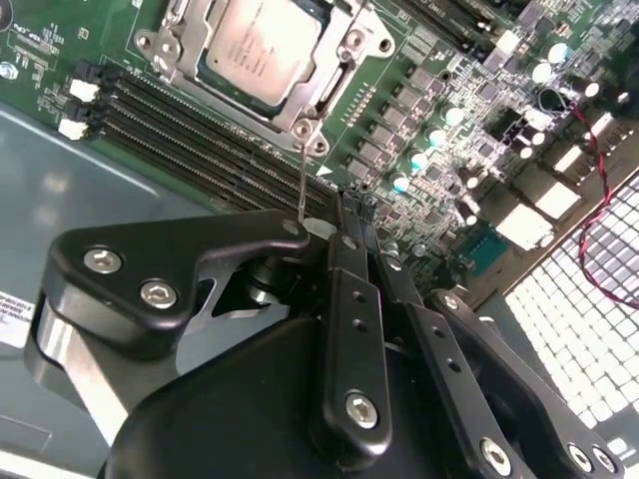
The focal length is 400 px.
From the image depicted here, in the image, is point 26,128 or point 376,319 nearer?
point 376,319

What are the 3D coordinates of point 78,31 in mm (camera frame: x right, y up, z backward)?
(-109, 93, -177)

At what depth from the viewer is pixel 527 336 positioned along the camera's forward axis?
0.583 ft

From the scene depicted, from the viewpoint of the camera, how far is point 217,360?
72 mm

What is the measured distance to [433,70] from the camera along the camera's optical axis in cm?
18.3

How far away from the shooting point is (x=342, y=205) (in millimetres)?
156

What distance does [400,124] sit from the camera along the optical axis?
0.619 feet

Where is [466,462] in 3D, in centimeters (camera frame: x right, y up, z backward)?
(2.4, -3.6, -6.3)

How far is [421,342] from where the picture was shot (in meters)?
0.09

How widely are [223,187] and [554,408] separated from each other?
17.5cm

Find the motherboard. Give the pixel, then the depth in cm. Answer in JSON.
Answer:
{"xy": [469, 119], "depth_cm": 19.4}

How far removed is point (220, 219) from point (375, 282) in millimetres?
50

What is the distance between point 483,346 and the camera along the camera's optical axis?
10.6cm

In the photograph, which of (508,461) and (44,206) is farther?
(44,206)

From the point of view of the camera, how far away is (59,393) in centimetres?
7.9

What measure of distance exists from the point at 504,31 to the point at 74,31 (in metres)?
0.19

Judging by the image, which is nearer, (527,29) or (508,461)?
(508,461)

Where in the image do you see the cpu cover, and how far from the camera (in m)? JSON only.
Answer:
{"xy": [334, 75], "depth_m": 0.179}

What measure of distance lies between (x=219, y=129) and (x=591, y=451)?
0.18 m

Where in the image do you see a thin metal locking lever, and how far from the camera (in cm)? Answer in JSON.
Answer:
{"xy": [304, 175], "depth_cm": 20.7}
